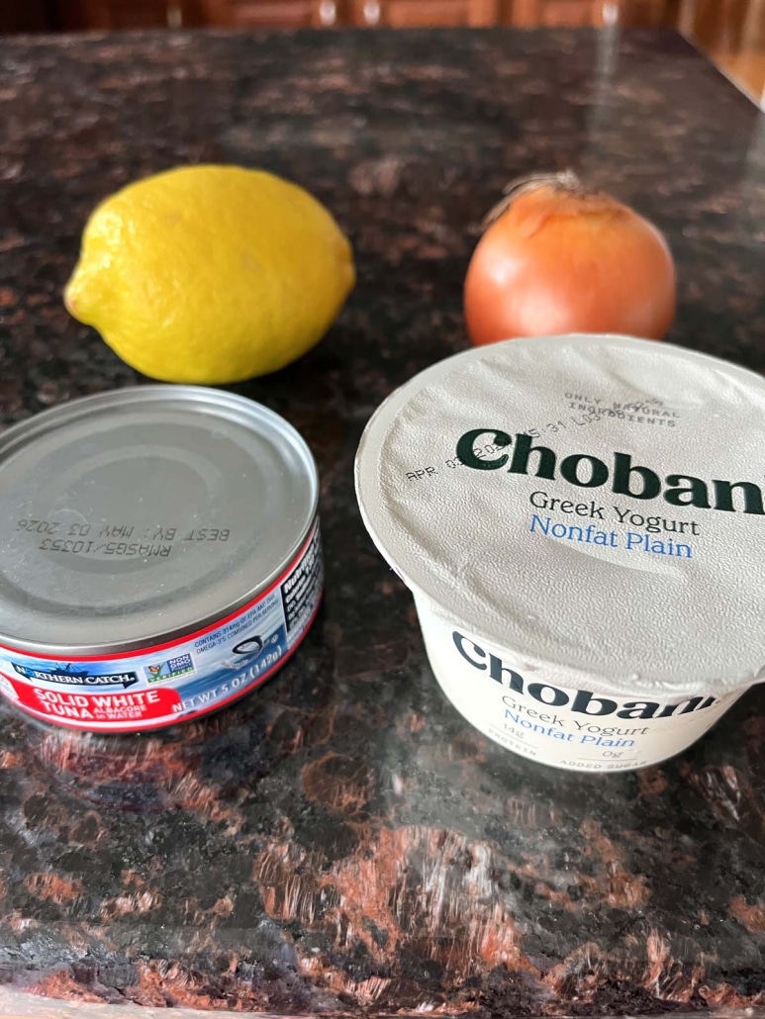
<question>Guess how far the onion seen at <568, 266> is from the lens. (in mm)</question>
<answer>The camera is 342 millimeters from the onion seen at <568, 266>.</answer>
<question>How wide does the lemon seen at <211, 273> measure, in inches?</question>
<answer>Approximately 2.8 inches.</answer>
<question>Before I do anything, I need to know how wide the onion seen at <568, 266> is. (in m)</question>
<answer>0.067 meters, roughly.</answer>
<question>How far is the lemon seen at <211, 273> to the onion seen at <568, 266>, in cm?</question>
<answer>roughly 11.4 centimeters</answer>
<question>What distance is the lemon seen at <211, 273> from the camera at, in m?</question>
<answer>The lemon seen at <211, 273> sits about 0.336 meters away.</answer>
